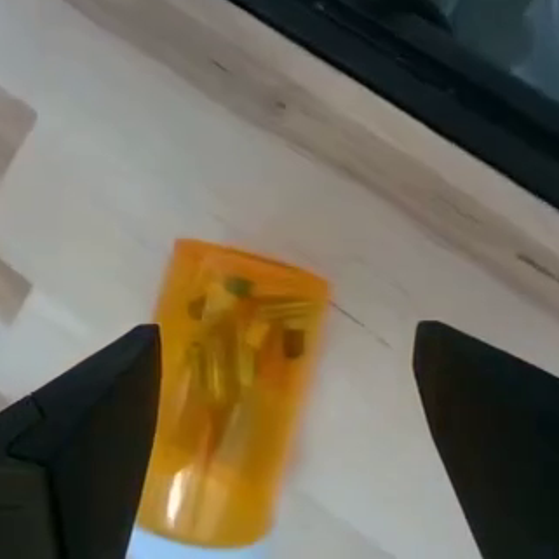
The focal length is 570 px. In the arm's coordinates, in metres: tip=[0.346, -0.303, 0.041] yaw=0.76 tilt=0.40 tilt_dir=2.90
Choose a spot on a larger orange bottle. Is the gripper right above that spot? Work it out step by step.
Larger orange bottle: pixel (227, 389)
Where the gripper would land: (306, 323)
Offset right in the image ≈ -0.019 m
Offset up in the image ≈ -0.016 m
Image right, in the arm's axes = (cos(yaw), sin(yaw)) = (cos(0.76), sin(0.76)) = (0.725, 0.689)
Image up, in the arm's axes = (-sin(yaw), cos(yaw)) = (-0.689, 0.725)
Move = offset right * image right + offset up * image up = -0.019 * (0.725, 0.689) + (-0.016) * (-0.689, 0.725) = (-0.003, -0.025) m
Goal = tip + move = (0.346, -0.303) + (-0.003, -0.025) = (0.343, -0.328) m
Length of the move = sqrt((-0.003)^2 + (-0.025)^2) = 0.025 m
Lined up (within 0.02 m)? 0.025 >= 0.02, so no
